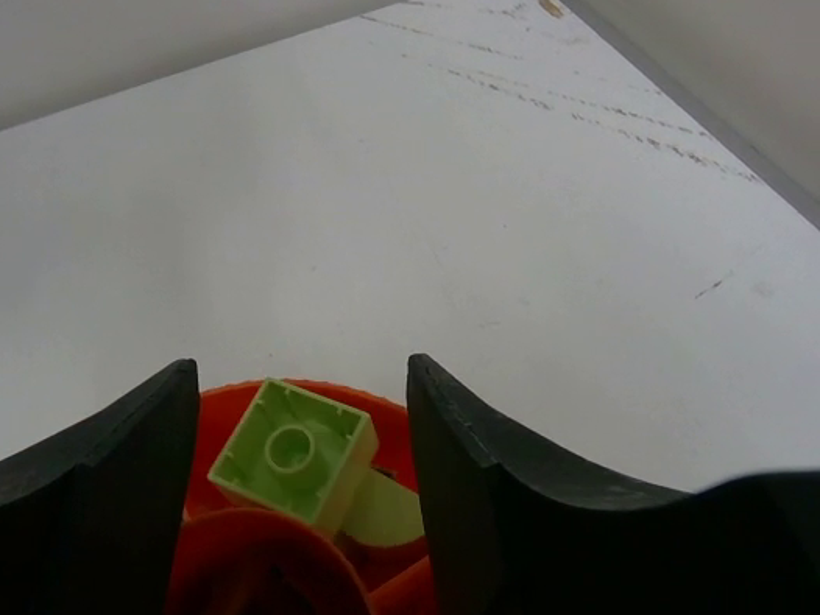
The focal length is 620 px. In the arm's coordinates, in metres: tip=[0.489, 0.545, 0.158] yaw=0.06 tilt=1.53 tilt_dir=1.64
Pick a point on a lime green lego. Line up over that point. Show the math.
Lime green lego: at (298, 453)
Where the gripper would land: (311, 409)
Gap right in the picture ≈ -0.004 m
Gap up in the picture ≈ -0.012 m
Picture right, in the arm's axes = (cos(yaw), sin(yaw)) = (cos(0.06), sin(0.06)) = (0.998, 0.060)
Picture up, in the arm's axes = (-sin(yaw), cos(yaw)) = (-0.060, 0.998)
Move = gap right · picture right + gap up · picture up = -0.004 · (0.998, 0.060) + (-0.012) · (-0.060, 0.998) = (-0.003, -0.012) m
New position = tip + move = (0.489, 0.545) + (-0.003, -0.012) = (0.486, 0.533) m
Length of the move = √((-0.003)² + (-0.012)²) = 0.012 m
Lined up before moving (within 0.02 m)? 0.012 < 0.02, so yes
